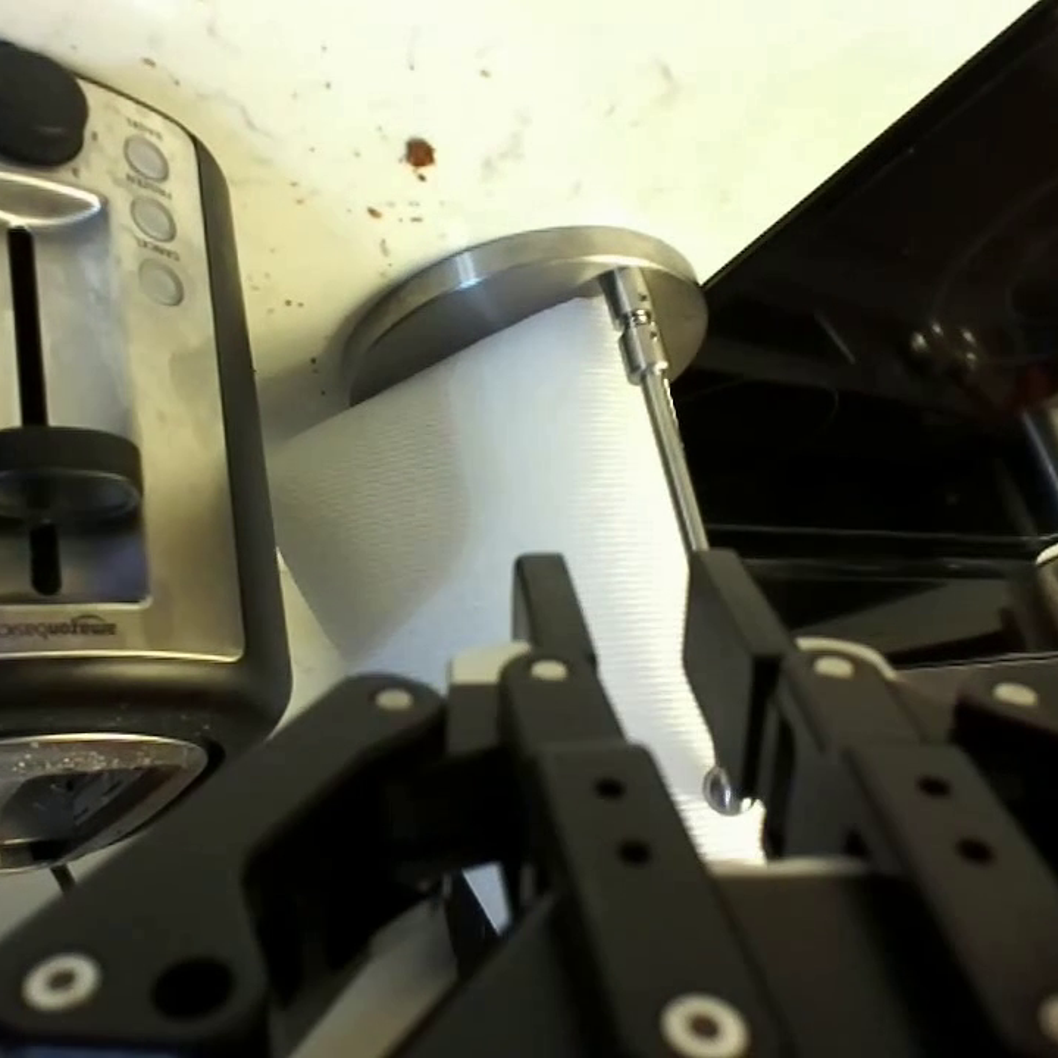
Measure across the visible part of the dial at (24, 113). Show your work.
Real size ≈ 2.7 cm
Edges: (9, 158), (43, 57)
Apparent size = √((43 - 9)² + (158 - 57)²) = 107 px
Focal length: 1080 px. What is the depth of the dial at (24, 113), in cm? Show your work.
Distance = focal length × real size / apparent size = 1080 × 2.7 / 107 = 27.3 cm
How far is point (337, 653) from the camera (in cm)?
47.1
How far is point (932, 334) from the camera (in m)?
1.10
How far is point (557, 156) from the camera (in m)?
0.38
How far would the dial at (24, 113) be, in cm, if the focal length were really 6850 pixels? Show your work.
Distance = focal length × real size / apparent size = 6850 × 2.7 / 107 = 172.9 cm
